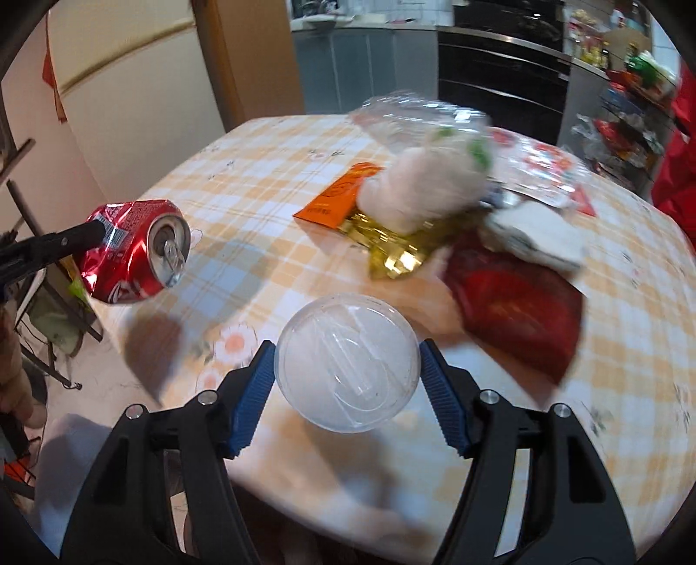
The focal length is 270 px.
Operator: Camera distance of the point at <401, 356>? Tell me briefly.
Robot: Depth: 12.1cm.
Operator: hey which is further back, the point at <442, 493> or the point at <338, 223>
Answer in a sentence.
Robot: I think the point at <338, 223>.
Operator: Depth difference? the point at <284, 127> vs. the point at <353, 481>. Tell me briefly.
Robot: 38.0cm, approximately.
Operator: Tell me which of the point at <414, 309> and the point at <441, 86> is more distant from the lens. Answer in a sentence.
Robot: The point at <441, 86> is farther.
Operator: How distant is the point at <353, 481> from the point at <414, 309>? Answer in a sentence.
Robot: My estimate is 12.9cm.
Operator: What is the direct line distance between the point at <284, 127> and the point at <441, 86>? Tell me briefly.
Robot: Close to 157.8cm.
